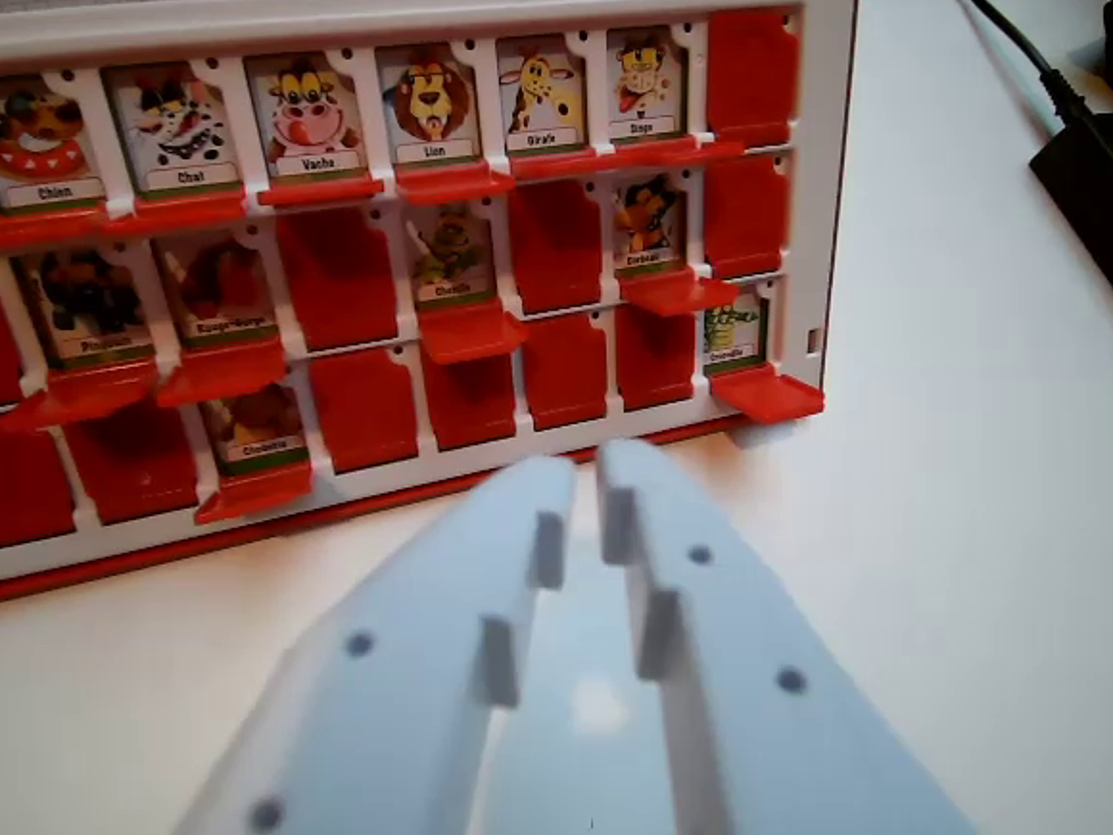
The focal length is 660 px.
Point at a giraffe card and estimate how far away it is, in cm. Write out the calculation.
Pixel: (544, 96)
Edges: (502, 98), (584, 92)
Size in the image = sqrt((584 - 502)^2 + (98 - 92)^2) = 82 px
Physical size: about 2.4 cm
Distance from the camera = focal length * physical size / size in the image = 660 * 2.4 / 82 = 19.3 cm
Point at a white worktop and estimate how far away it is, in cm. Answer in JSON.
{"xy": [977, 584], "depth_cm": 22.5}
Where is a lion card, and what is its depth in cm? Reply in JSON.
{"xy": [434, 104], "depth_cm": 17.8}
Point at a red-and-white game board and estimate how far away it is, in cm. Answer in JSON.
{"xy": [363, 258], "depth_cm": 18.1}
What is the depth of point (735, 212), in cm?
20.9
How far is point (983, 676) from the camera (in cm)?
21.1
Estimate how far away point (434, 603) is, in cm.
7.2
